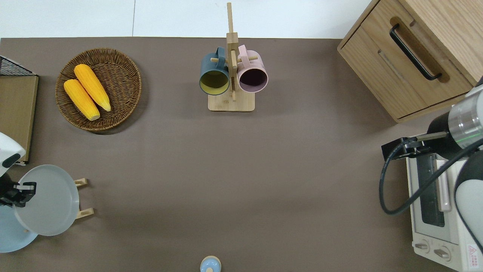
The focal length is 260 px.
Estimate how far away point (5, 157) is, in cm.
47.0
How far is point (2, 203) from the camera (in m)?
0.569
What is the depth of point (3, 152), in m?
0.474
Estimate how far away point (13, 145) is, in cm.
48.9
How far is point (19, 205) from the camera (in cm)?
60.5
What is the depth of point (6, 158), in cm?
47.1
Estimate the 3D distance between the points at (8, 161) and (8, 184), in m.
0.071
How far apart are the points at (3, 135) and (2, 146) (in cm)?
2.9
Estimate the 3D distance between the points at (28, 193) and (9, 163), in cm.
10.5
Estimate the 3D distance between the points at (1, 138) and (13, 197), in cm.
15.8
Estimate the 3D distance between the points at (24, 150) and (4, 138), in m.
0.039
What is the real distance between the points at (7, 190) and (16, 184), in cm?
2.8
